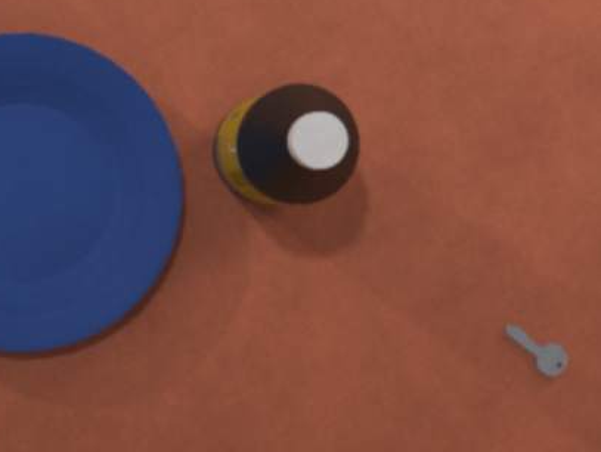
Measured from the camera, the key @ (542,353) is 0.95 metres away.
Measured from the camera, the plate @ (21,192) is 0.88 metres away.
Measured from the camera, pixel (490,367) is 0.95 metres away.
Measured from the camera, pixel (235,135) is 0.81 metres away.
